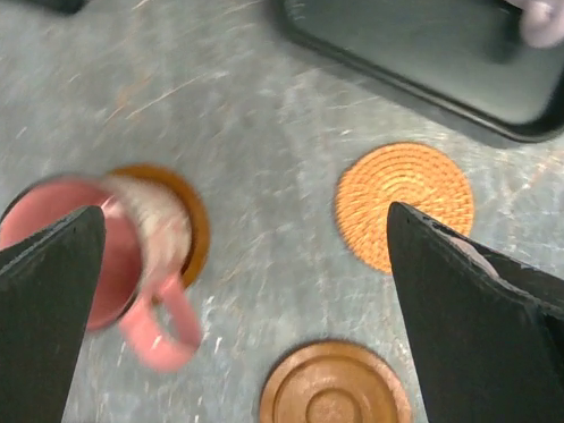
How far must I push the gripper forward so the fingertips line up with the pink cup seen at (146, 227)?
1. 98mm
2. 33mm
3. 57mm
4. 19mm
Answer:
3. 57mm
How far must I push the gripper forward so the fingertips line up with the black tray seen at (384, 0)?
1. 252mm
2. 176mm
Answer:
1. 252mm
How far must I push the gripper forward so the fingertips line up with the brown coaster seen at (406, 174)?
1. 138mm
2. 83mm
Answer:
1. 138mm
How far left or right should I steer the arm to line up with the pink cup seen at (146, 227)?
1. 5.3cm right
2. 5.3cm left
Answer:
2. 5.3cm left
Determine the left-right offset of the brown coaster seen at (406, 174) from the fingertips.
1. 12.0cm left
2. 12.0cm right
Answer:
2. 12.0cm right
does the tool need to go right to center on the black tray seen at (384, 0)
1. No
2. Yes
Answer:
2. Yes
